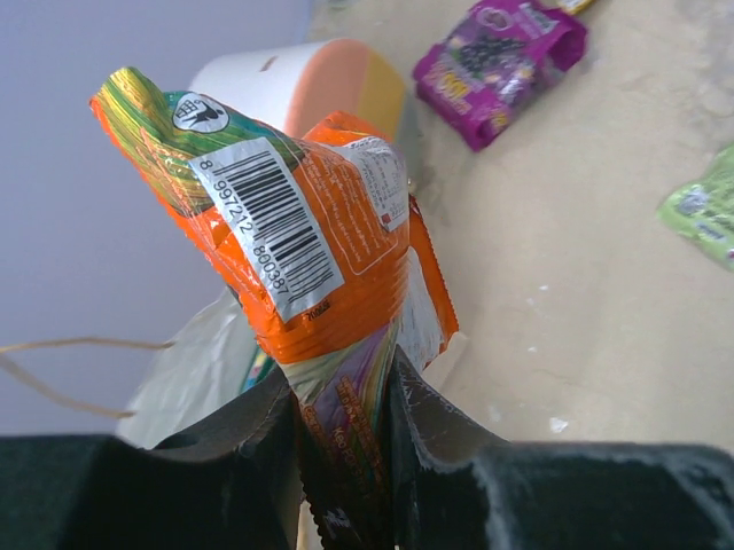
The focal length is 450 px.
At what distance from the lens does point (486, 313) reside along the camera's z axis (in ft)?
1.77

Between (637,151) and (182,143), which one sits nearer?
(182,143)

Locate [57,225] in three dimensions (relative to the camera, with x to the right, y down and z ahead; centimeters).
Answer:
(-36.8, -6.3, 51.5)

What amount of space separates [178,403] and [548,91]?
0.53 meters

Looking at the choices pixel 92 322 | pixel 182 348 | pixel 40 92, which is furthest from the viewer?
pixel 92 322

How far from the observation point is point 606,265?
48.2cm

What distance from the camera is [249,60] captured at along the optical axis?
45.4 centimetres

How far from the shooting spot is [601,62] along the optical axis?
0.51m

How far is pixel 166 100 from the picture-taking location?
88mm

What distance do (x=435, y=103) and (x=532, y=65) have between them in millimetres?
127

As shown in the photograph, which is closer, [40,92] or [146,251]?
[40,92]

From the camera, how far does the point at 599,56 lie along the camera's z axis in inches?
20.08

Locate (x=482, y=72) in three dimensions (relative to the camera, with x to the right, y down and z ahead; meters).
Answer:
(0.127, -0.238, 0.512)

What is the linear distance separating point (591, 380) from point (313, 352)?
1.514ft

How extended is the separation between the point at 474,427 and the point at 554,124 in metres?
0.53

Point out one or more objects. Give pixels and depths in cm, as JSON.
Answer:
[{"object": "orange packet", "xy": [303, 246], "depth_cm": 9.4}]

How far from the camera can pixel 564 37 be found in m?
0.48

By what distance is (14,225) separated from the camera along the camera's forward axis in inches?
18.89
